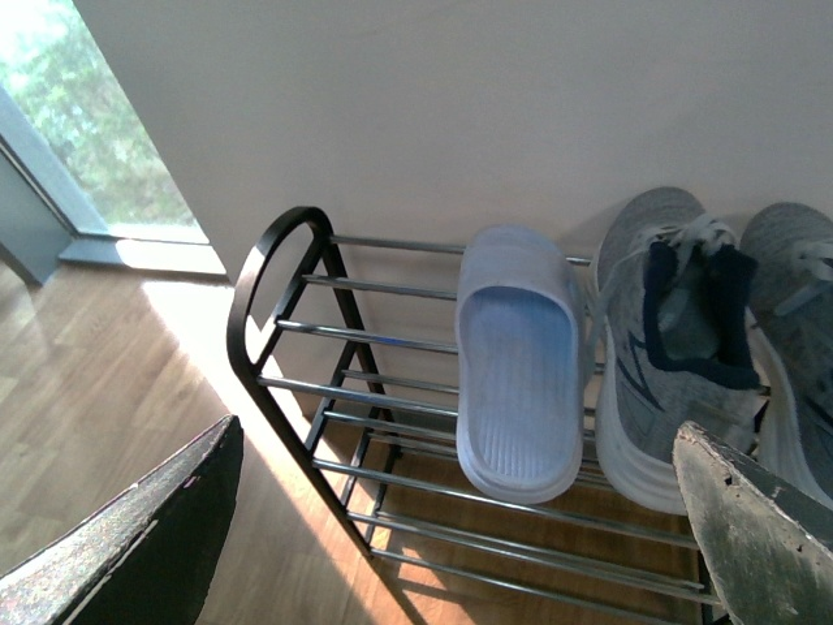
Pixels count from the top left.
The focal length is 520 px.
<question>Identify whether the shelved sneaker at (672, 276) is left or right of the gripper in the image.</question>
<answer>I'm going with right.</answer>
<question>Is the gap between the fingertips and the slipper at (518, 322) smaller than 43 centimeters? Yes or no?</question>
<answer>Yes.</answer>
<question>How far ahead of the fingertips is the shelved sneaker at (672, 276), measured along the gripper's pointing direction?</question>
<answer>It's 21.0 centimeters.</answer>
